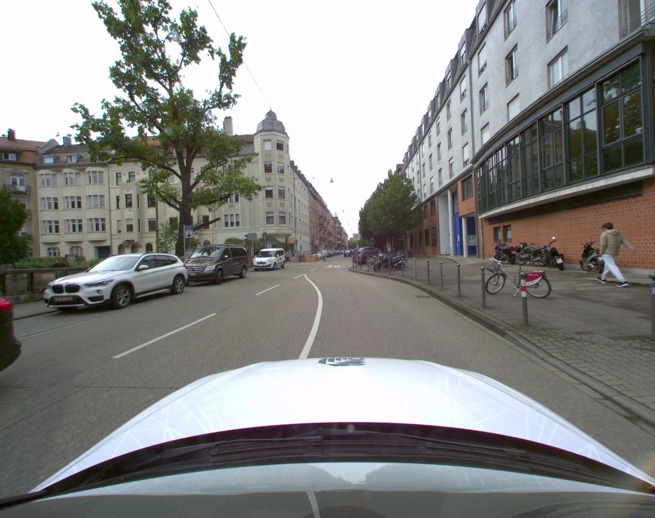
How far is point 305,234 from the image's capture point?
192 feet

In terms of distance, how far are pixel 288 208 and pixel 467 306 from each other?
36965 millimetres

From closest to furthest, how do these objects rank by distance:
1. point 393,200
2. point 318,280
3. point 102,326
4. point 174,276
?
point 102,326
point 174,276
point 318,280
point 393,200

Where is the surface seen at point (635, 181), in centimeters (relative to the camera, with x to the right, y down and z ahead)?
(1042, -259, 909)

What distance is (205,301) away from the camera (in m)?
9.43

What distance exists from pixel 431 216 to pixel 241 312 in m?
31.8

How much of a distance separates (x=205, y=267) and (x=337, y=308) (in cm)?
837

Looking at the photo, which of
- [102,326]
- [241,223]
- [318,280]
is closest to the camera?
[102,326]

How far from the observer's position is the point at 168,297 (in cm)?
1042

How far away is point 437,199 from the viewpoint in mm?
31819

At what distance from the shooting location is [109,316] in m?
7.54

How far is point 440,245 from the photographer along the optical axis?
105ft

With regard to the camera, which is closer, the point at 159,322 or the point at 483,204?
the point at 159,322

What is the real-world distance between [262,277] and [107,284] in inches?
378

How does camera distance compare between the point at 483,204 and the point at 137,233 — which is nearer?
the point at 483,204

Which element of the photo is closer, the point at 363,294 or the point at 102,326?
the point at 102,326

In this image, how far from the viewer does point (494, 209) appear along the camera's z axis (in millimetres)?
16986

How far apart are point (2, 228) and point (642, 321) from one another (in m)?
22.9

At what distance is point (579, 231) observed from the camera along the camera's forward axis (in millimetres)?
11486

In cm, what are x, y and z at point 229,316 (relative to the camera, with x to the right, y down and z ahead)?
(-239, 139, 710)

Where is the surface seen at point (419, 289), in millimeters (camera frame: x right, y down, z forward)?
(3532, 1144, 10758)

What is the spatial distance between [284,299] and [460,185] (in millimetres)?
21737

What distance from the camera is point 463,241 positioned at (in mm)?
26173
